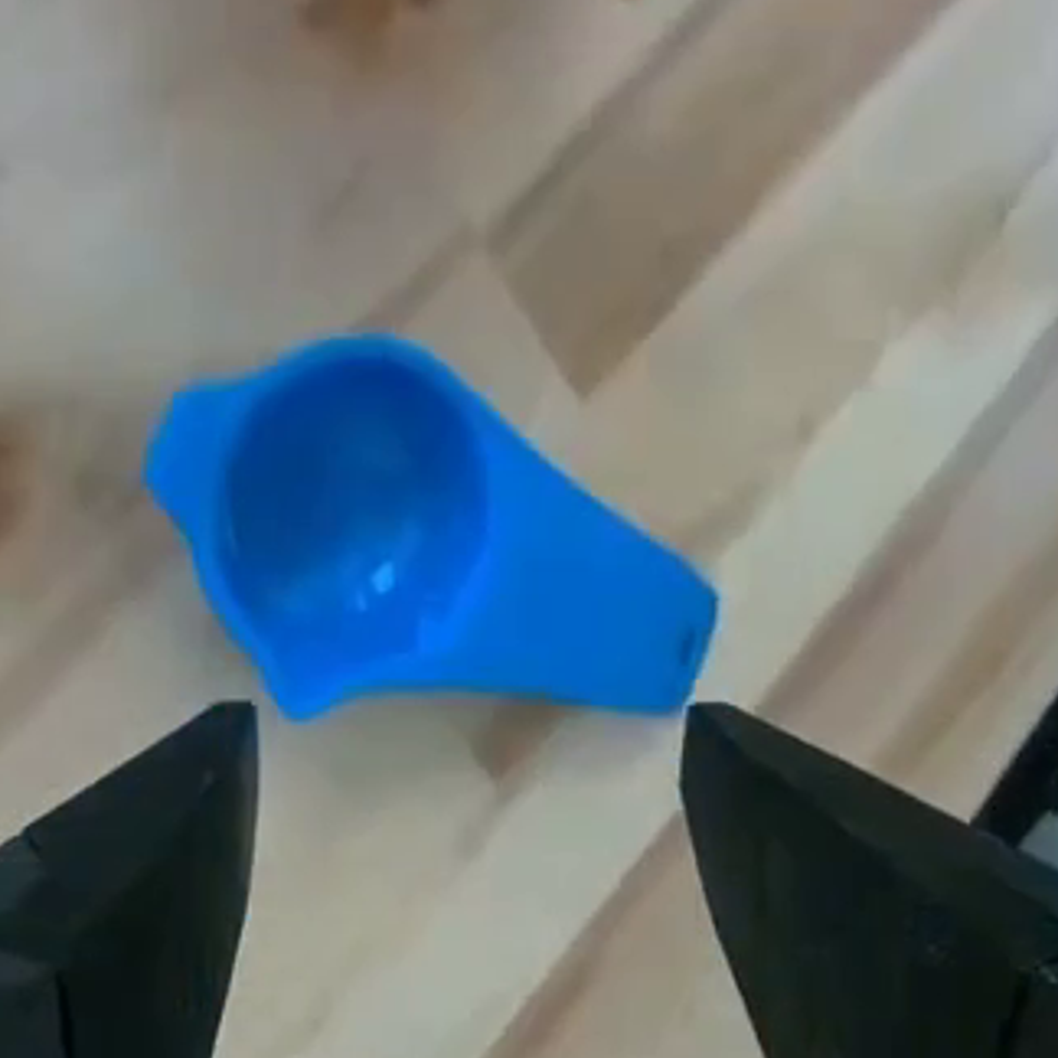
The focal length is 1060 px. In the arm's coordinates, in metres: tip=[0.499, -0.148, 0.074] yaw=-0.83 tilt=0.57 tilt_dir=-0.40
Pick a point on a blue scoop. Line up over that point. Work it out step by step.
Blue scoop: pixel (400, 579)
Where the gripper would land: (261, 655)
Error right in the image ≈ 0.026 m
Error up in the image ≈ 0.010 m
Image right, in the arm's axes = (cos(yaw), sin(yaw)) = (cos(-0.83), sin(-0.83)) = (0.675, -0.738)
Image up, in the arm's axes = (-sin(yaw), cos(yaw)) = (0.738, 0.675)
Move = error right × image right + error up × image up = 0.026 × (0.675, -0.738) + 0.010 × (0.738, 0.675) = (0.025, -0.012) m
Goal = tip + move = (0.499, -0.148) + (0.025, -0.012) = (0.524, -0.160) m
Distance to move = √(0.025² + (-0.012)²) = 0.028 m
Lined up before moving (within 0.02 m)? 0.028 ≥ 0.02, so no
